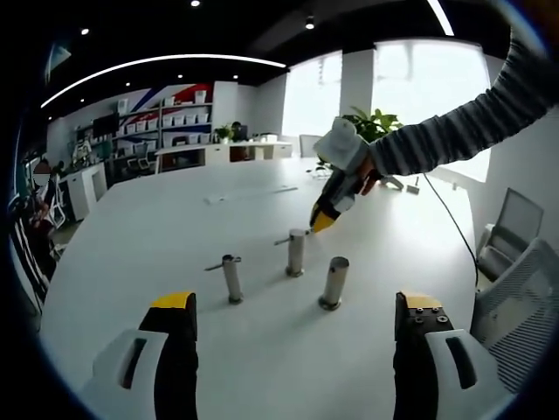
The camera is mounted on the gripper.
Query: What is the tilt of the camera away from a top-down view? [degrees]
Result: Around 67 deg
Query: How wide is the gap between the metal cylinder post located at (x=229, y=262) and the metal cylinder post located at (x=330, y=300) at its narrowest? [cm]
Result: Around 8.8 centimeters
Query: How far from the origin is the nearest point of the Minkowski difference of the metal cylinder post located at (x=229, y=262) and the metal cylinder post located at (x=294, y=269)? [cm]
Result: Around 6.8 centimeters
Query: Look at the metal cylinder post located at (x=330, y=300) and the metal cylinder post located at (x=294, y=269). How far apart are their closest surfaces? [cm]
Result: Around 4.9 centimeters
